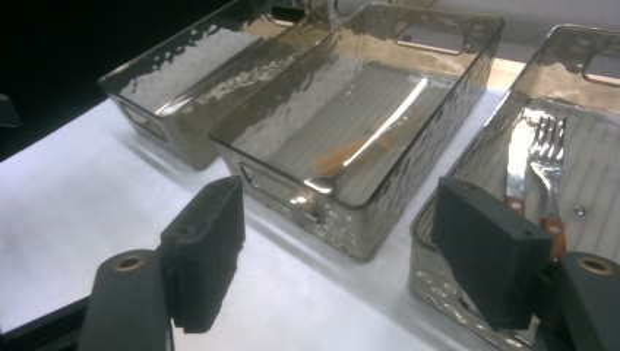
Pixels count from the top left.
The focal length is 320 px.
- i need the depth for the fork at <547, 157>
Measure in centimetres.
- 28.0 centimetres
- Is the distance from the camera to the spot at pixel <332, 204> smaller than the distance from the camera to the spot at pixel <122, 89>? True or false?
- True
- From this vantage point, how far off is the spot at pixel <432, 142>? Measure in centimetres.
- 25.4 centimetres
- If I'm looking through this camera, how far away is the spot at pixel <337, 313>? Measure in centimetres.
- 22.6 centimetres
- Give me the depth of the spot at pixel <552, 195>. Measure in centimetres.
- 25.4 centimetres
